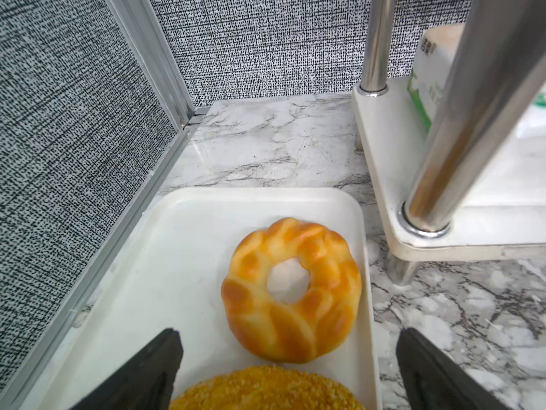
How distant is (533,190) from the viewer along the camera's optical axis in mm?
116

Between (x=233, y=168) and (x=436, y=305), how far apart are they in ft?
0.797

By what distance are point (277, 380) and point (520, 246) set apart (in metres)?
0.145

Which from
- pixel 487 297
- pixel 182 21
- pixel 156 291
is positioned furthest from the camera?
pixel 182 21

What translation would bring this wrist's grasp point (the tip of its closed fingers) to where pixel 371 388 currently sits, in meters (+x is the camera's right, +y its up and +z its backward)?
(0.054, -0.051, -0.038)

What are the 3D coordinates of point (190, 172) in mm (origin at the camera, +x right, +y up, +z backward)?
(-107, 39, -306)

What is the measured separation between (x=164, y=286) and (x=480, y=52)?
0.785 ft

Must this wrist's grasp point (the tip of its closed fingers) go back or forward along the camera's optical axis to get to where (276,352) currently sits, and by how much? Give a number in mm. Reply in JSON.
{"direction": "forward", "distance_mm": 46}

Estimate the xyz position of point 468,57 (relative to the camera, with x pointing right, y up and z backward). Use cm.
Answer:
(6.8, 4.8, -7.7)

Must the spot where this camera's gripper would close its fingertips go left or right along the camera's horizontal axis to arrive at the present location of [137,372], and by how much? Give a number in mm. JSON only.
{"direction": "left", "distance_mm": 46}

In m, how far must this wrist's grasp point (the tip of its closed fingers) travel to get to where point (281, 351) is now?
0.056

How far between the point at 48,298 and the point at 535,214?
1.412 feet

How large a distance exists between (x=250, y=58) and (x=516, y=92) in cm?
39.3

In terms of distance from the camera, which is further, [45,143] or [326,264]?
[45,143]

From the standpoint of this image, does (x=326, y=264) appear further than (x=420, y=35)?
No

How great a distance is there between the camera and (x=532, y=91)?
7.2 centimetres

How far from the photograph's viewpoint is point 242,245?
18.7cm

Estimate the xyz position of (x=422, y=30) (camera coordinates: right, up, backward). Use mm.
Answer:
(225, 246, -337)

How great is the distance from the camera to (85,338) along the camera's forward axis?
0.181 metres

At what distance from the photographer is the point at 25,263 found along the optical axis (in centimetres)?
24.5

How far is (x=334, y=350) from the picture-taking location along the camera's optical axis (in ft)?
0.490

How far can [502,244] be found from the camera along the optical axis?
114 millimetres

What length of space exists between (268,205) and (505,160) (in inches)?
7.12

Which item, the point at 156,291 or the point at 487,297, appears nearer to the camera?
the point at 487,297

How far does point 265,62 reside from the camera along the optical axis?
39.1 cm

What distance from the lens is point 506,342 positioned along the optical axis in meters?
0.137

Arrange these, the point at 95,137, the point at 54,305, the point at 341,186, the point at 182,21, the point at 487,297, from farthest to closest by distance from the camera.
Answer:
the point at 182,21 > the point at 95,137 > the point at 54,305 > the point at 341,186 > the point at 487,297
